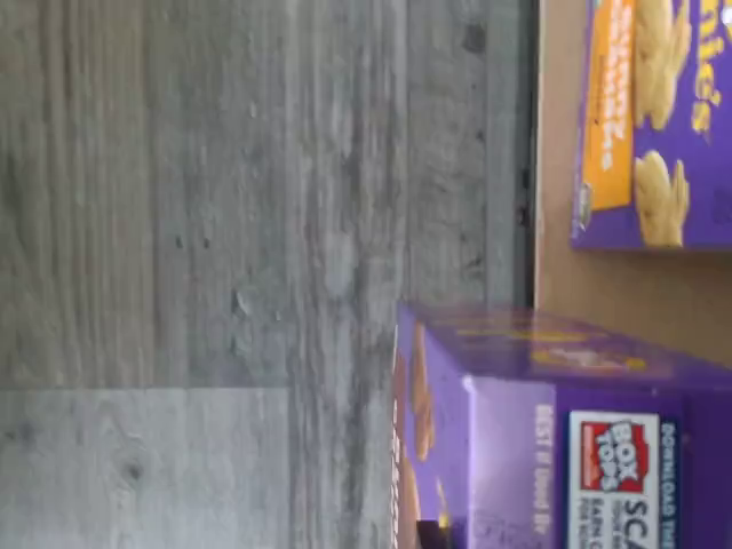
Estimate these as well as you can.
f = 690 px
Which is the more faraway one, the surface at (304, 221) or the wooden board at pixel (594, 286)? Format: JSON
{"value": "surface at (304, 221)"}
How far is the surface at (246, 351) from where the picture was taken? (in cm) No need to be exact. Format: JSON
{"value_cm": 42}
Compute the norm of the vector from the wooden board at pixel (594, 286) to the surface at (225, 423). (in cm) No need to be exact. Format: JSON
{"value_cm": 23}
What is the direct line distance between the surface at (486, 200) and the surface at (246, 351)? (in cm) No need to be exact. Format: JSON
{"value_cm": 17}
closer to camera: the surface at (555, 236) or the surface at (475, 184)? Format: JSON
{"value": "surface at (555, 236)"}
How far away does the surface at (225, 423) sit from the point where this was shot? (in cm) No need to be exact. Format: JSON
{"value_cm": 43}
